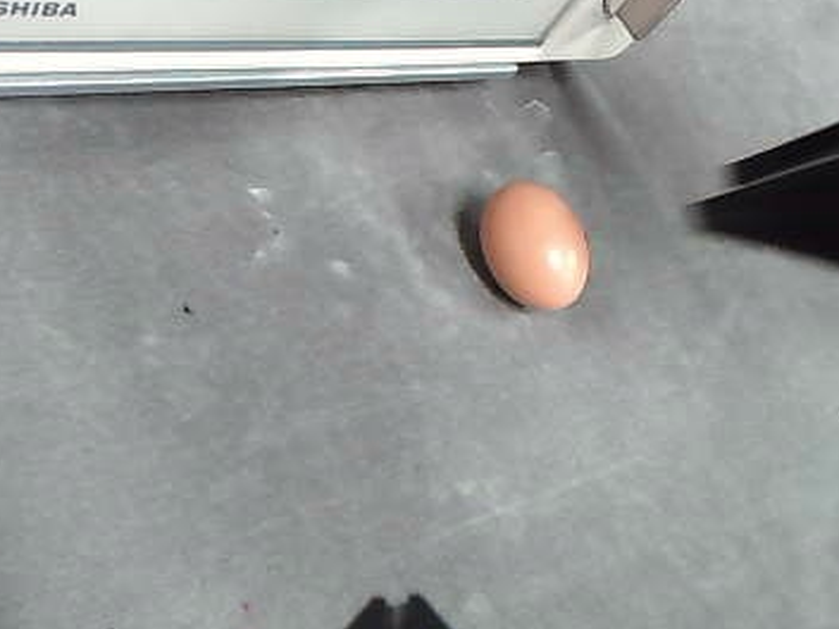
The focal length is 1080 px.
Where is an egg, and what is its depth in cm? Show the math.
Position in the image: (537, 248)
Opposite edges: (512, 182), (554, 309)
Apparent span = √((554 − 512)² + (309 − 182)²) = 134 px
Actual span ≈ 5.8 cm
Distance from the camera = focal length × actual span / apparent span = 1080 × 5.8 / 134 = 46.7 cm
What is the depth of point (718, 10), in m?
0.700
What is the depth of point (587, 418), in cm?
46.2
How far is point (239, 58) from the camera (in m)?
0.419
